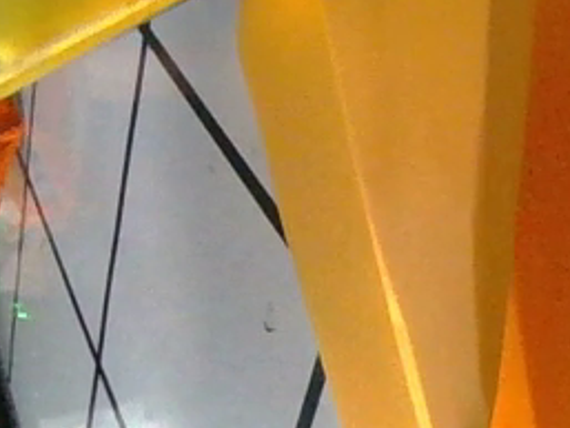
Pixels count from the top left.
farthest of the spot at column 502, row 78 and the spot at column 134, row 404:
The spot at column 134, row 404.
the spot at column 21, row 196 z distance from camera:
34.3 cm.
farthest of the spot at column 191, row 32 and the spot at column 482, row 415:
The spot at column 191, row 32.
